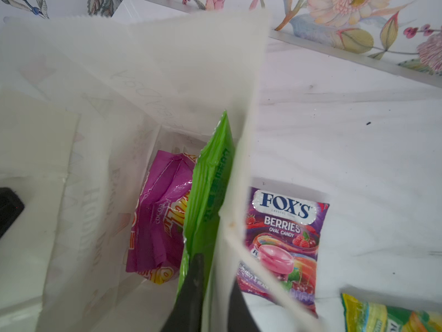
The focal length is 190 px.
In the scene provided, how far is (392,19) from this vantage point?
1.095 feet

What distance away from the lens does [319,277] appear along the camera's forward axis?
302 mm

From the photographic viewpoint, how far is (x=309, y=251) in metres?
0.29

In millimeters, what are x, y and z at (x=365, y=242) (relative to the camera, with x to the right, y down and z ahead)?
(220, 109, 309)

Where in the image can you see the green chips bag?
(208, 187)

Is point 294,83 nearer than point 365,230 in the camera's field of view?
No

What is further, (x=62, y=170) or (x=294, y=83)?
(x=294, y=83)

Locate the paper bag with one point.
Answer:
(150,57)

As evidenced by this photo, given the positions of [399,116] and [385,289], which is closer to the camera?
[385,289]

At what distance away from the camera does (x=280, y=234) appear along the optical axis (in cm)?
28.5

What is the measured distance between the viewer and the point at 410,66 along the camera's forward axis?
1.265 ft

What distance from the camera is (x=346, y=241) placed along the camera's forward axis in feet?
1.02

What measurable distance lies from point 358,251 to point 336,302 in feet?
0.26

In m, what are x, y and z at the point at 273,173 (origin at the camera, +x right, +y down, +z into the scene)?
(0.090, 0.012, 0.336)

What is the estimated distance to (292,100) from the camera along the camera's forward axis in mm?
363

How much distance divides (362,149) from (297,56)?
0.681 ft

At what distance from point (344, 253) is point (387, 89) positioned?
0.942ft

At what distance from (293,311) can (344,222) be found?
0.15 meters

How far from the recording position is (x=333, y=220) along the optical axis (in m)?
0.32
